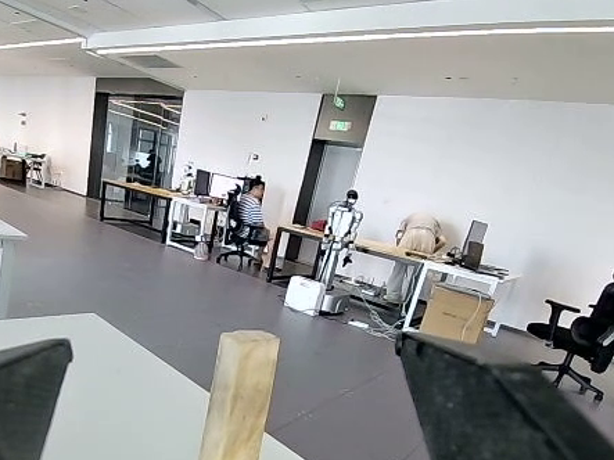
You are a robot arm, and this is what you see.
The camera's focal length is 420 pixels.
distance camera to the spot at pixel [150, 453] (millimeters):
405
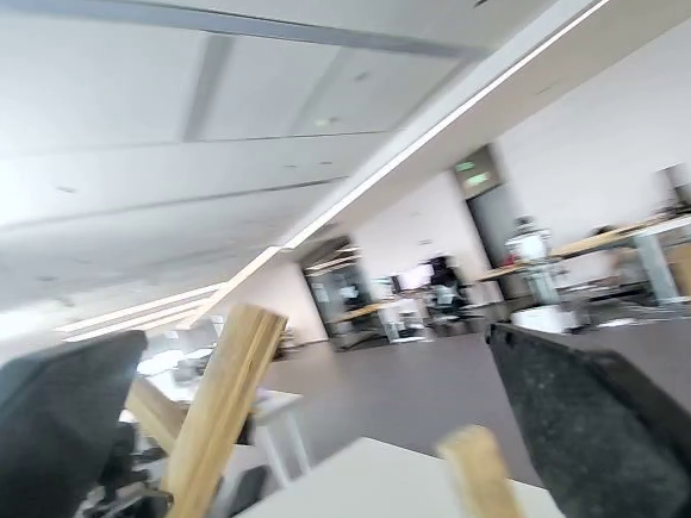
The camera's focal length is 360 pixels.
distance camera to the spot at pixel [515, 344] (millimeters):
83
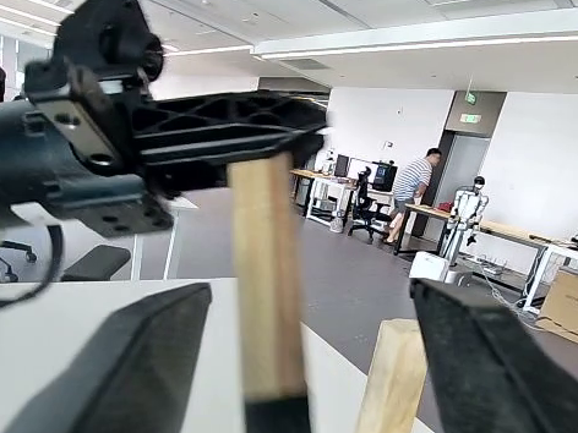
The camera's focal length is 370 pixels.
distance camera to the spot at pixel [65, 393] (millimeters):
58
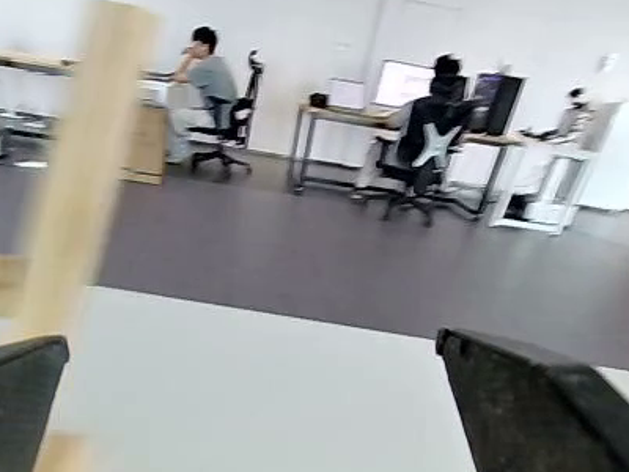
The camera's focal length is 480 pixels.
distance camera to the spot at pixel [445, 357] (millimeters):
102
